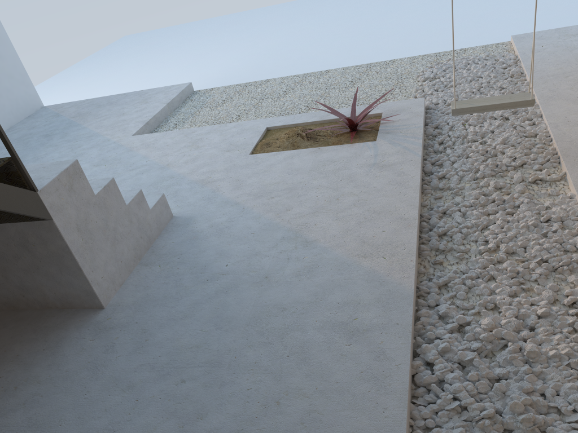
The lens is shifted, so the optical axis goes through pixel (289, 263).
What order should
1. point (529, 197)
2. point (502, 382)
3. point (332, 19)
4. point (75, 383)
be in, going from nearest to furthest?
point (502, 382)
point (75, 383)
point (529, 197)
point (332, 19)

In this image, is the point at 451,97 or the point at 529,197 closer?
the point at 529,197

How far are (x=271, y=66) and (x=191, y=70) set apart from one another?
2.07 meters

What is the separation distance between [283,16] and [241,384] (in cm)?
1265

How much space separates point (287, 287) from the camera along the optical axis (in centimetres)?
252

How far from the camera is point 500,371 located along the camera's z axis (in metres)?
1.93

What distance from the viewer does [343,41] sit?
366 inches

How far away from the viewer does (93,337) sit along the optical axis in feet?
8.32

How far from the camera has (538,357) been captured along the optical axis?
193 centimetres

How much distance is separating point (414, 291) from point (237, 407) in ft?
3.17

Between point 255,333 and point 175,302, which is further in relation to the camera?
point 175,302

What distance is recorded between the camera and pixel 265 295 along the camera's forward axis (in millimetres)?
2510

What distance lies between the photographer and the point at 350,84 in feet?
17.1

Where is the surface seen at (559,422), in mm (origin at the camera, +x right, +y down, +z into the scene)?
(943, 553, 1736)

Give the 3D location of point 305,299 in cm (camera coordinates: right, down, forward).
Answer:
(8, 18, 241)

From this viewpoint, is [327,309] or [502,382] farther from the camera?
[327,309]

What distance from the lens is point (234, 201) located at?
11.2 ft

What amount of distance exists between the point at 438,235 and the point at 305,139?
5.39ft

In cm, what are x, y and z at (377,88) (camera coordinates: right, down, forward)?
(88, -173, 492)

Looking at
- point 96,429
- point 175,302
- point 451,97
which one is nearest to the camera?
point 96,429

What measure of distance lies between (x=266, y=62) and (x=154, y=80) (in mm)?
2435

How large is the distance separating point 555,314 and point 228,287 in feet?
5.06

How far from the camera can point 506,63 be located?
4.66 m
